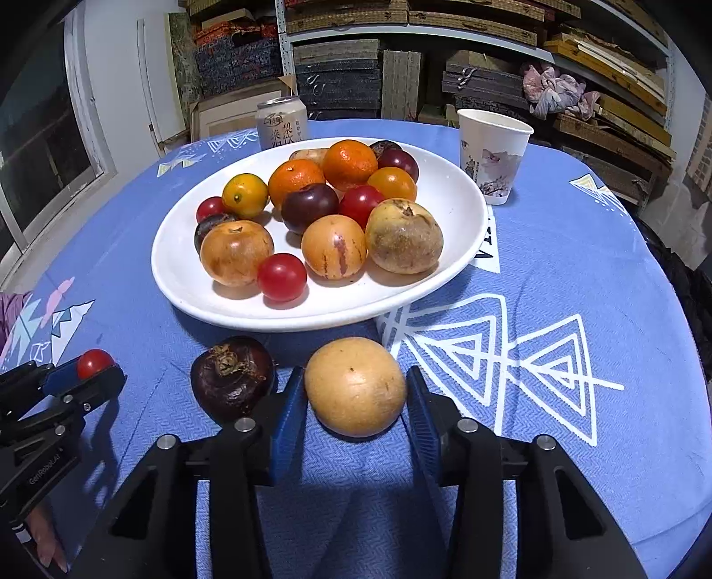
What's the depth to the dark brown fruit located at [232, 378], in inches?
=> Roughly 4.3 inches from the viewpoint.
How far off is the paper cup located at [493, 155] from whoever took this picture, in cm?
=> Roughly 18.9 centimetres from the viewpoint.
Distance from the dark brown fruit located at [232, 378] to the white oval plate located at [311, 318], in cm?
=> That's roughly 4.6 centimetres.
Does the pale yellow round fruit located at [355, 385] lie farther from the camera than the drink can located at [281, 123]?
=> nope
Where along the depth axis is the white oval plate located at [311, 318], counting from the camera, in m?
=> Depth: 0.110 metres.
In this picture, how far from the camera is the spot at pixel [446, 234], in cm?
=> That's 17.4 centimetres.
